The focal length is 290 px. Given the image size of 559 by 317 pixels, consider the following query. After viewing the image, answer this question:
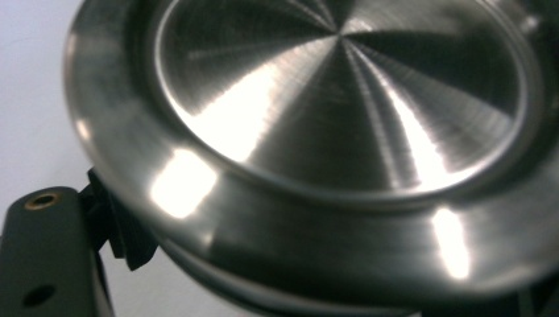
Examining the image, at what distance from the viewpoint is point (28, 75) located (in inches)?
9.76

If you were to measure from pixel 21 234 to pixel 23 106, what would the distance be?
0.241 metres

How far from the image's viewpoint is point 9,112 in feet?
0.747

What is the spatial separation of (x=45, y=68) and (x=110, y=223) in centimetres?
26.3

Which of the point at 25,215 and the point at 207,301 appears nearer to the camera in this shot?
the point at 25,215

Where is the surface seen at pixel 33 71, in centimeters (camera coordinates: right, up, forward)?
(-21.7, 7.6, 25.0)

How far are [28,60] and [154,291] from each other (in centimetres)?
24.2

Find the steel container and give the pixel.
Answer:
[343,132]

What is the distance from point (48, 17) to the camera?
0.941 feet

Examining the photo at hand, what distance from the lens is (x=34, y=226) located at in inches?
2.37

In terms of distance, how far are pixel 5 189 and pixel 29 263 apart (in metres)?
0.204

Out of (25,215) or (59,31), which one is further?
(59,31)

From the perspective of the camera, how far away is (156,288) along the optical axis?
17.2 centimetres

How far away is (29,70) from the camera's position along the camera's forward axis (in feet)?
0.823

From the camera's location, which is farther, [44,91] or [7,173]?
[44,91]

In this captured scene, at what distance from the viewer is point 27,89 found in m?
0.240

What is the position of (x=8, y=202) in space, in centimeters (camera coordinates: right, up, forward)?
(-18.3, -3.0, 19.2)

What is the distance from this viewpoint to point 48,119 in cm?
22.7
